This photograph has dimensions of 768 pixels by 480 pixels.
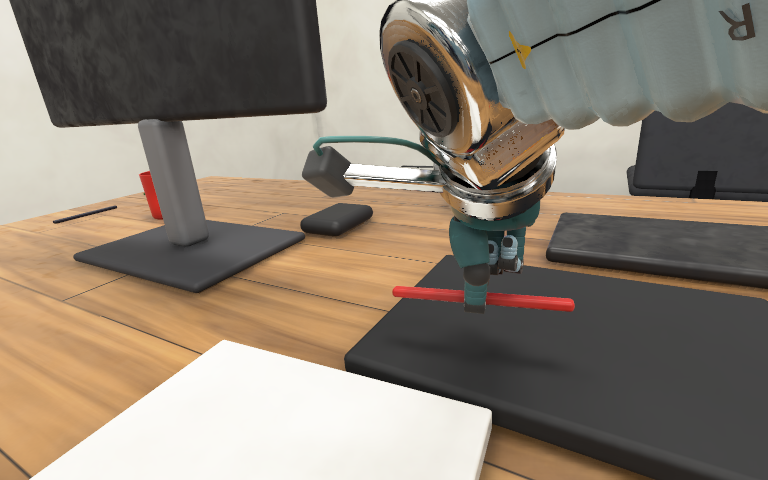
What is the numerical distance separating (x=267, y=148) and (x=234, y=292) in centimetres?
265.7

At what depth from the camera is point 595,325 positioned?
339mm

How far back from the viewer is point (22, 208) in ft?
5.689

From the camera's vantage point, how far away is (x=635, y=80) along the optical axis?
88 millimetres

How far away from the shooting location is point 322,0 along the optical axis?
3.008 meters

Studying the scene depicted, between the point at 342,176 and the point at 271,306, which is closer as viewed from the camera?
the point at 342,176

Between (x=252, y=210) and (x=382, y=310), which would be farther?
(x=252, y=210)

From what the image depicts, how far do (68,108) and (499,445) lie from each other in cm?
82.8

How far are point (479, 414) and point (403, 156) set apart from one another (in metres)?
2.962

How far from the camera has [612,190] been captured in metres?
2.484

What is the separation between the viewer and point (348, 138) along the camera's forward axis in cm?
19.4

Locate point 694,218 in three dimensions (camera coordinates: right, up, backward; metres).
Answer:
(0.512, 0.035, -0.641)

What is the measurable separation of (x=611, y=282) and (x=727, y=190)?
1565 millimetres

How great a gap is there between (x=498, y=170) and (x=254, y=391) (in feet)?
0.790

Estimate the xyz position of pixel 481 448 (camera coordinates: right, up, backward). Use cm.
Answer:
(5.9, -12.7, -23.6)

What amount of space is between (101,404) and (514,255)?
0.352m

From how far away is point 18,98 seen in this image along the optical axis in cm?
168.2

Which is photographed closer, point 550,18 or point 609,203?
point 550,18

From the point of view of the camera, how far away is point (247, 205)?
3.088 ft

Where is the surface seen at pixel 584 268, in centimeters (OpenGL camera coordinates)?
(25.5, -3.6, -49.5)

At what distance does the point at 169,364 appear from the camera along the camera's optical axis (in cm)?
36.5

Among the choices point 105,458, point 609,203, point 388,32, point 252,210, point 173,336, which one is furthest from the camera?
point 252,210

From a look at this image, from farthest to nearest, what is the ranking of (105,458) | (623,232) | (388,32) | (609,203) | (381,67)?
(381,67) → (609,203) → (623,232) → (105,458) → (388,32)
